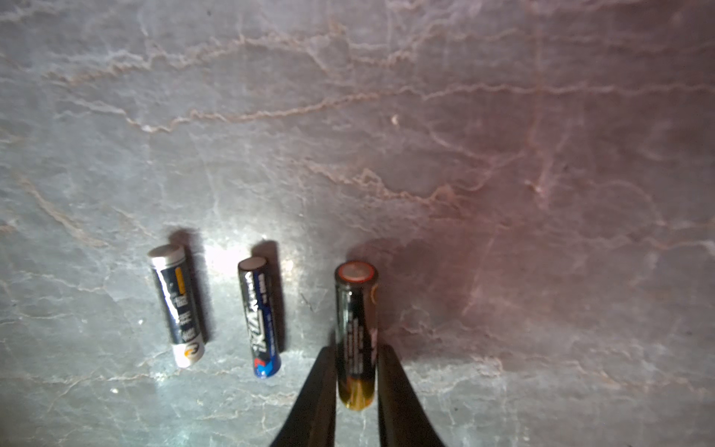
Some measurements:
> How long do you think the black battery at <356, 275> is?
a. 2.3 centimeters
b. 5.1 centimeters
c. 11.1 centimeters
d. 24.4 centimeters
b
> Depth of the black battery at <356, 275> from the viewer?
a. 27.4 centimeters
b. 51.7 centimeters
c. 7.7 centimeters
d. 14.5 centimeters
c
> Tell me the width of the black battery at <356, 275> in the real world.
1.4 centimeters
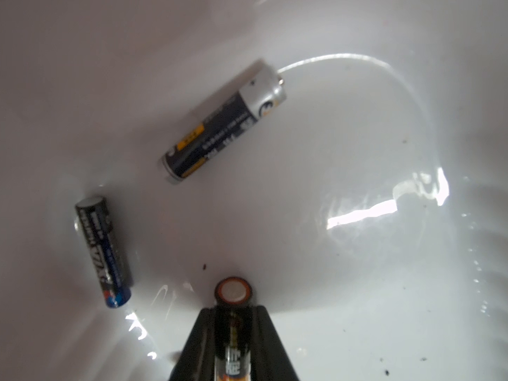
> How long do you think the battery at <92, 207> is?
a. 2.5 centimeters
b. 4.2 centimeters
b
> Depth of the battery at <92, 207> from the viewer?
a. 8.0 centimeters
b. 1.9 centimeters
c. 5.0 centimeters
d. 3.1 centimeters
a
